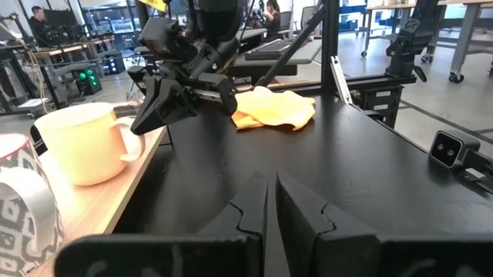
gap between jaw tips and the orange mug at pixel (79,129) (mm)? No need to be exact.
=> 265 mm
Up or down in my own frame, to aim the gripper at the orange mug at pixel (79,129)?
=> Down
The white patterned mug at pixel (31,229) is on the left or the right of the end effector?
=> Left
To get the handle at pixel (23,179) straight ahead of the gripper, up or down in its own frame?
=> Down
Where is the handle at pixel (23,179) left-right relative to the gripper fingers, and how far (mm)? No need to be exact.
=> 169 mm left
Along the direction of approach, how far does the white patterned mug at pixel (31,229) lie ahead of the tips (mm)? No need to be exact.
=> 65 mm
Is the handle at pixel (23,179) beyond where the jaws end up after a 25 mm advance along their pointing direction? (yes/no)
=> Yes
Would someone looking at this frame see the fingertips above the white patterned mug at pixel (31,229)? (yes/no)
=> Yes
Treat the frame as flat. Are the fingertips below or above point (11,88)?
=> Below
